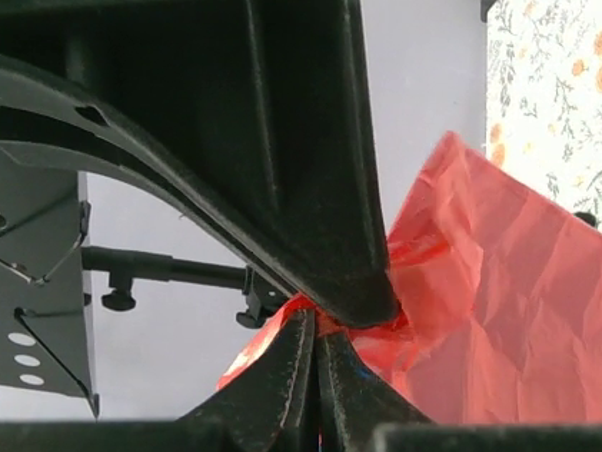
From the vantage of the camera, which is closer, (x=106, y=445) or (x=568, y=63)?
(x=106, y=445)

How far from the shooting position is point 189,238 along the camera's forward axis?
2.242 ft

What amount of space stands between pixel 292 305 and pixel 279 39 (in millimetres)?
64

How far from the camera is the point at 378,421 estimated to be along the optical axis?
7.7 cm

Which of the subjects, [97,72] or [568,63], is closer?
[97,72]

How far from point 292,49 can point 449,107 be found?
71.9cm

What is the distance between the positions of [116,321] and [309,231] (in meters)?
0.547

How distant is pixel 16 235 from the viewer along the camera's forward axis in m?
0.359

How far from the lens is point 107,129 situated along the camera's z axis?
0.134 metres

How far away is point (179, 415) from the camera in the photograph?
615mm

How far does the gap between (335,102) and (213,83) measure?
0.029 m

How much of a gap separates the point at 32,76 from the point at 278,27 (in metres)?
0.055

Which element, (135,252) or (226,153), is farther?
(135,252)

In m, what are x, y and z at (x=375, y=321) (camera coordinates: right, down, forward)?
(0.018, 0.023, 0.133)

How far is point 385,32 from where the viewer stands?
821 mm

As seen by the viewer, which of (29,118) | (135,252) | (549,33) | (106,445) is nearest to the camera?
(106,445)

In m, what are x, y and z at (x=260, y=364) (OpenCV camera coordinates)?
(-0.007, 0.025, 0.103)

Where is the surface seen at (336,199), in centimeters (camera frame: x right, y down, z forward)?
(0.9, -0.6, 13.4)

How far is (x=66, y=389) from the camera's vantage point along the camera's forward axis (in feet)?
1.782

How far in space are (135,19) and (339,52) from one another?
4.6 centimetres

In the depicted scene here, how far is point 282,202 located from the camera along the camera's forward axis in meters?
0.133

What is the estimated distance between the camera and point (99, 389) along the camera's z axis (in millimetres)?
607

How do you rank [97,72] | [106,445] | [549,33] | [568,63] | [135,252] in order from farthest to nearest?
1. [549,33]
2. [568,63]
3. [135,252]
4. [97,72]
5. [106,445]
